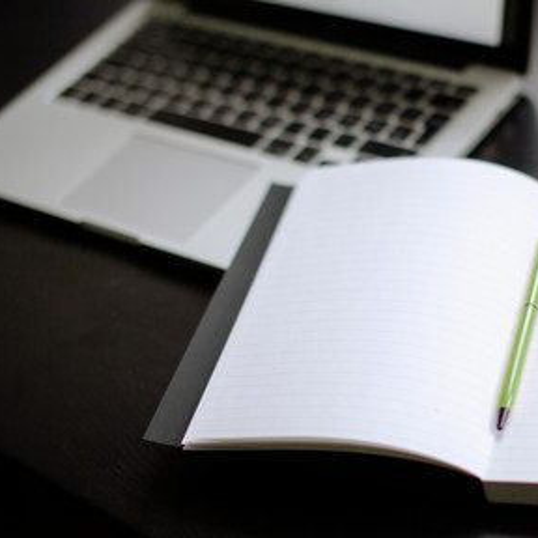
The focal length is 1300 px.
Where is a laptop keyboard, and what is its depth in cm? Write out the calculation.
Pixel: (271, 96)
Edge pixels: (81, 77), (447, 122)
Span in the image = √((447 − 81)² + (122 − 77)²) = 369 px
Physical span ≈ 25.5 cm
Distance from the camera = focal length × physical span ÷ span in the image = 1300 × 25.5 ÷ 369 = 89.8 cm
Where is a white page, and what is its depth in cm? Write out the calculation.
Pixel: (383, 312)
Edge pixels: (193, 447), (533, 182)
Span in the image = √((533 − 193)² + (447 − 182)²) = 431 px
Physical span ≈ 22.8 cm
Distance from the camera = focal length × physical span ÷ span in the image = 1300 × 22.8 ÷ 431 = 68.8 cm
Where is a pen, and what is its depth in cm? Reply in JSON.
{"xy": [527, 327], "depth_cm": 67.2}
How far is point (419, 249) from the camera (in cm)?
70.7
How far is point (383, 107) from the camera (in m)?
0.858
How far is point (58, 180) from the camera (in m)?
0.874
